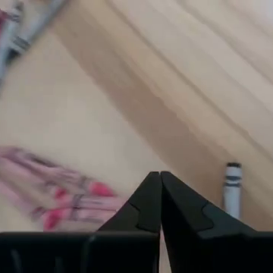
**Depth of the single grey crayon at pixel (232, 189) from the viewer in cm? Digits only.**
14.9

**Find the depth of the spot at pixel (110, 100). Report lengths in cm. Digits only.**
18.2

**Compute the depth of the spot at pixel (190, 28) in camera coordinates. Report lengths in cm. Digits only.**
18.2

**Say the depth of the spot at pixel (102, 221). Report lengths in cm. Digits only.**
15.5

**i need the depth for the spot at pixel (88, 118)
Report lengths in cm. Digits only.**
18.3

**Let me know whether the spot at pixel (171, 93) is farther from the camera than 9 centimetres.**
yes

